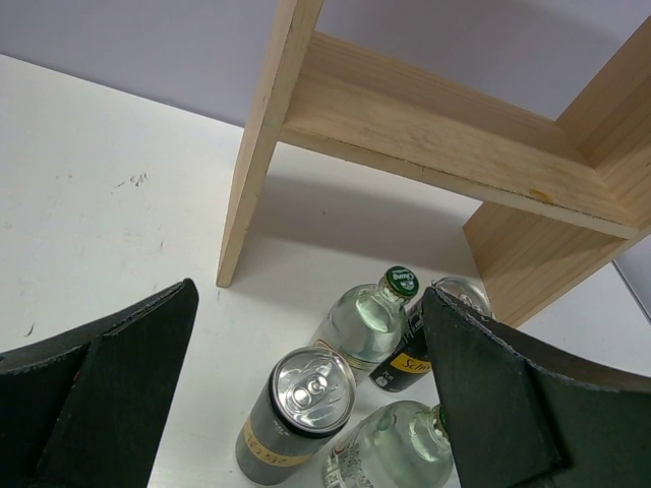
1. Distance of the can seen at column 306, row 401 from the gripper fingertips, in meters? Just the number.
0.116
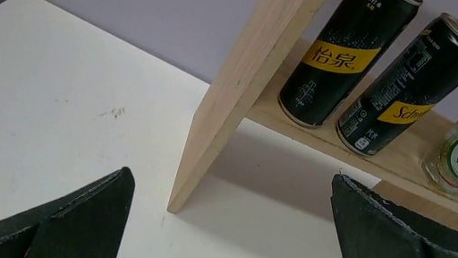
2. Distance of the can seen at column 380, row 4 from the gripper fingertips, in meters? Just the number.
0.196
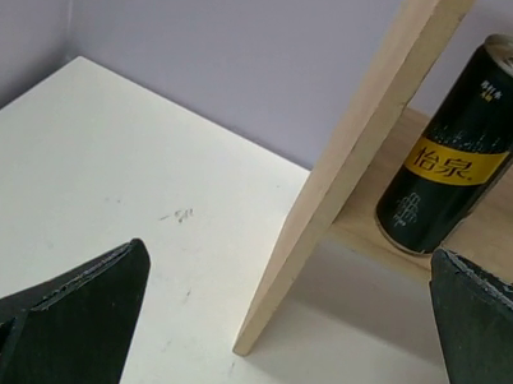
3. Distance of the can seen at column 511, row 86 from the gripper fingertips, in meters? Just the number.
0.172
